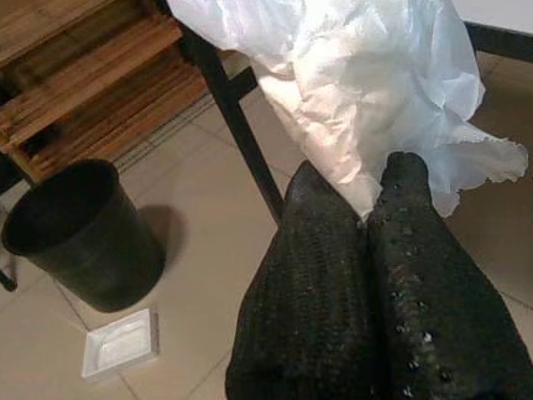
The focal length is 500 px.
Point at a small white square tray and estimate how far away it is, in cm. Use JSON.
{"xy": [121, 343], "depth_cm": 98.2}
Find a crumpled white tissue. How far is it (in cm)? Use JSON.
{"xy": [329, 58], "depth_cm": 8.0}
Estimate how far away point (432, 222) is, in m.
0.071
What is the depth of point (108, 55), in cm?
136.3
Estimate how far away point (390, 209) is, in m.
0.074
